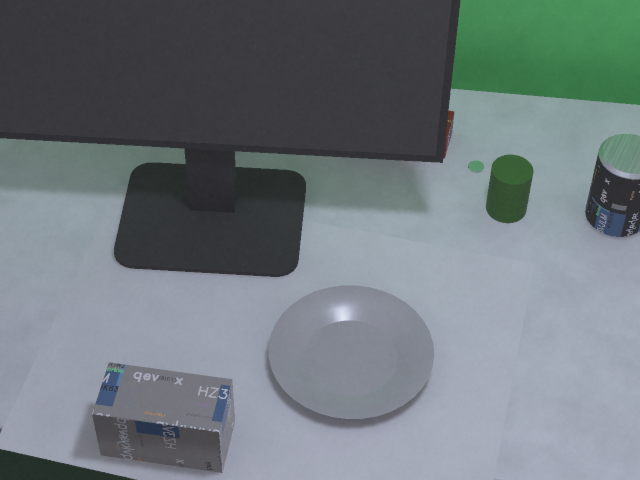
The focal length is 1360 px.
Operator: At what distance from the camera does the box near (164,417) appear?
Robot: ~1.37 m
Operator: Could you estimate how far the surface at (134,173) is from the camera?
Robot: ~1.69 m
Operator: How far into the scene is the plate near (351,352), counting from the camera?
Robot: ~1.52 m
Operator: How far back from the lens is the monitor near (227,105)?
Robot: ~1.50 m
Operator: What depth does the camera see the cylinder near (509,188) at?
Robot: ~1.61 m
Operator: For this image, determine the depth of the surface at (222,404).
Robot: ~1.38 m
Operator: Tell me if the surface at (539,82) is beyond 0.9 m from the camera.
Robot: yes
